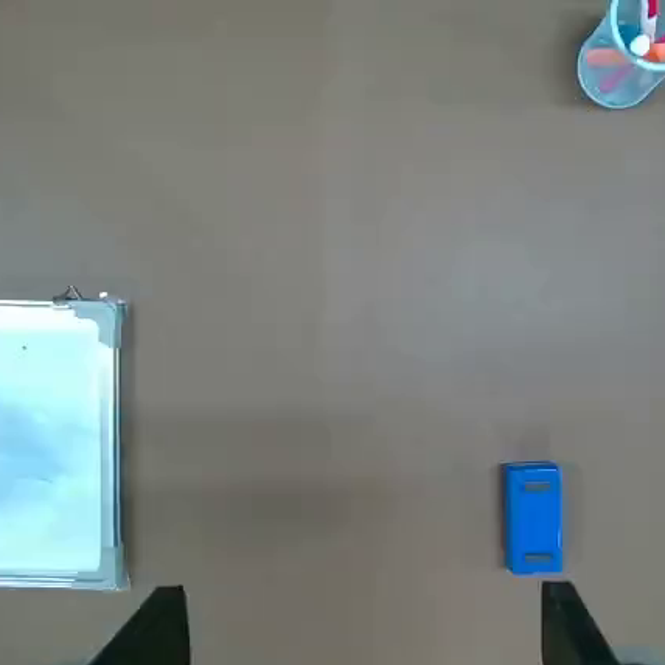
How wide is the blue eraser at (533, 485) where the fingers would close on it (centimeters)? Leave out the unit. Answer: 5.6
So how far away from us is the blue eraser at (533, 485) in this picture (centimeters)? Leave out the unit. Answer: 59.5
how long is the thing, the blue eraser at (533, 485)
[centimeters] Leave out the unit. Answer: 11.2
